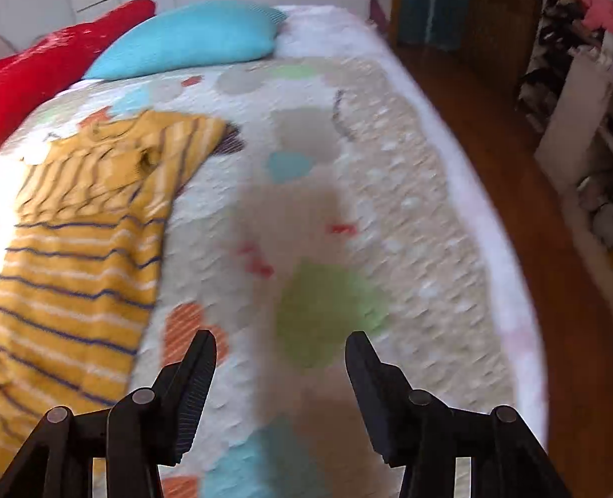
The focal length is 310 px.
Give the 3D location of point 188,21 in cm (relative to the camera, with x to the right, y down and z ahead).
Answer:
(-25.0, -51.4, 51.2)

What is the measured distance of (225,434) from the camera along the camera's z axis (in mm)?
177

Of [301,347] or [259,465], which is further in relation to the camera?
[301,347]

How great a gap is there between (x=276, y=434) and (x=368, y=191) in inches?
9.51

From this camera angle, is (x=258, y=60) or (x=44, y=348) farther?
(x=258, y=60)

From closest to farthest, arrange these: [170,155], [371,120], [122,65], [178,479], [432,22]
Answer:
[178,479]
[170,155]
[371,120]
[122,65]
[432,22]

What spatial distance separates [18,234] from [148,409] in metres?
0.40

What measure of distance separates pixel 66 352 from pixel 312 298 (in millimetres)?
220

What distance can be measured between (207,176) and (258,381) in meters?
0.23

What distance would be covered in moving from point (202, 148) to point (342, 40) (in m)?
0.61

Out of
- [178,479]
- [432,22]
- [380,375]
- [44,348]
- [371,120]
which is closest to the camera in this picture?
[380,375]

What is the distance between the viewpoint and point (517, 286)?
25.2 centimetres

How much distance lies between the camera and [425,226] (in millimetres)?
285

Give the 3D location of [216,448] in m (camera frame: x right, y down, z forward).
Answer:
(-0.058, 0.135, 0.170)

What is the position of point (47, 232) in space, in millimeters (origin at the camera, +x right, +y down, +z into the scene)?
(-310, -23, 273)

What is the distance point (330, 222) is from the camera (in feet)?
0.94

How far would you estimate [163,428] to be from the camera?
0.06 metres

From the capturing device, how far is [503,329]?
0.737 ft

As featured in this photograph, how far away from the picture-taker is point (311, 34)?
720 mm

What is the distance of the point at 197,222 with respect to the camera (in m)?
0.29

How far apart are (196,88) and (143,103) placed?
0.342 ft

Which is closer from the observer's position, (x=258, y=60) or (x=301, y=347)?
(x=301, y=347)

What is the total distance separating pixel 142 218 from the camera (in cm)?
28.0
